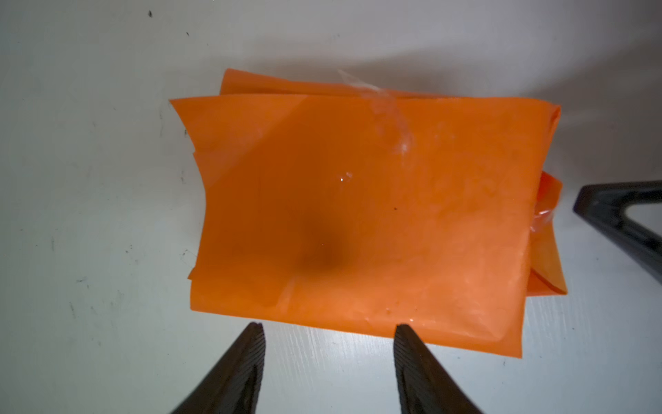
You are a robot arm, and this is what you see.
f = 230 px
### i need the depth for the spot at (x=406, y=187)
~13.4 cm.

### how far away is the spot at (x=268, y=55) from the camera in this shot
~21.5 cm.

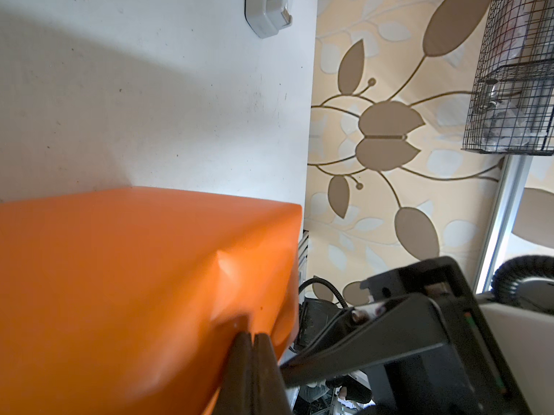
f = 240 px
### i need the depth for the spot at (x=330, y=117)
~64.3 cm.

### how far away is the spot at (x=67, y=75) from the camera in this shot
~12.8 cm.

